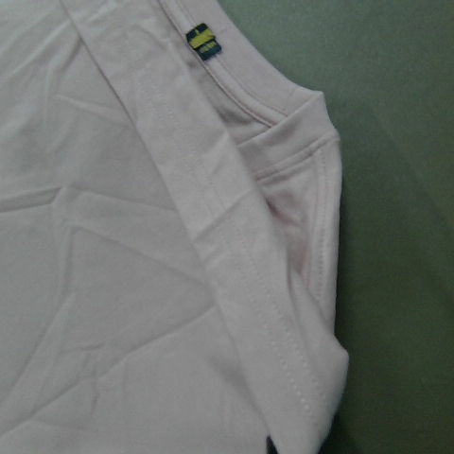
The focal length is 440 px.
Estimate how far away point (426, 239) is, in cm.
20.2
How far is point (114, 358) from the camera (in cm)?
21.7
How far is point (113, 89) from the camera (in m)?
0.217
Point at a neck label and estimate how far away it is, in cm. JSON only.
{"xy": [202, 40], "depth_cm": 21.3}
